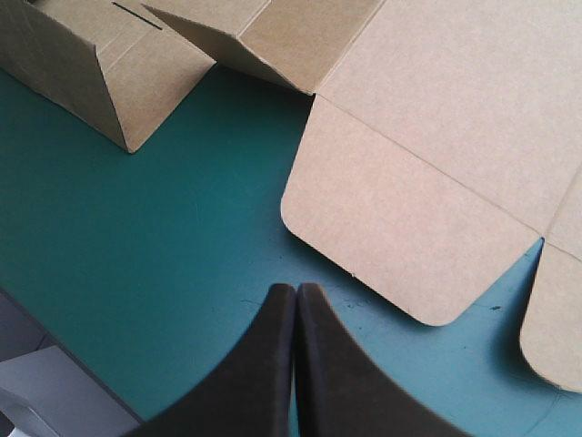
**How far into the scene is the spot at pixel (499, 65), counting from the camera? Roughly is fine.**
24 cm

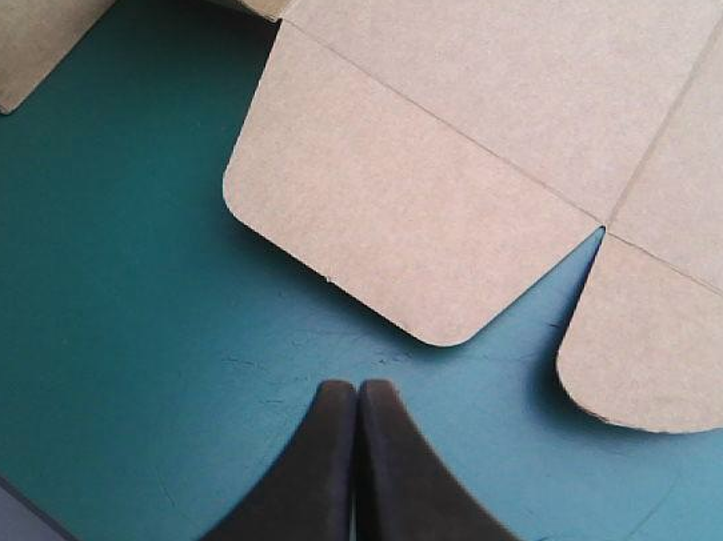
**How far into the scene is the spot at pixel (228, 319), counting from the camera? Roughly is fine.**
32 cm

